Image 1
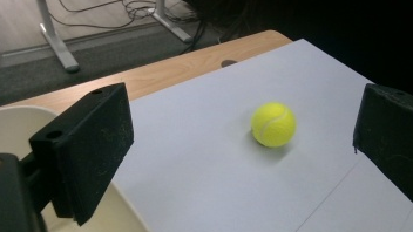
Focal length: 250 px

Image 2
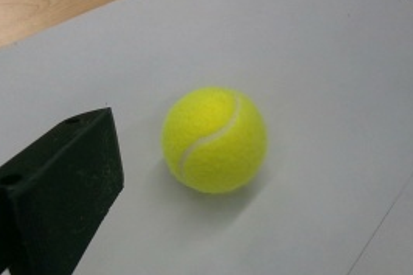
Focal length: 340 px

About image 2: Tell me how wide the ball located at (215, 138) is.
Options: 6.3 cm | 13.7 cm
6.3 cm
